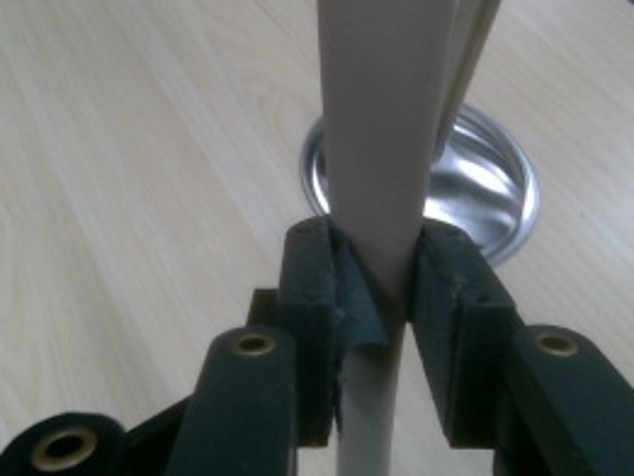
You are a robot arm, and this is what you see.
1. Distance from camera: which is greater, the surface at (x=436, y=472) or the surface at (x=329, y=397)?
The surface at (x=436, y=472)
2. camera to the surface at (x=613, y=426) longer than camera to the surface at (x=499, y=168)? Answer yes or no.
No
3. For the surface at (x=69, y=409) and the surface at (x=100, y=71), which is farther from the camera?
The surface at (x=100, y=71)
4. Depth estimate for the surface at (x=477, y=350), please.
0.075m
5. How long would a straight line from the surface at (x=477, y=350) to the surface at (x=329, y=397) be?
0.022m
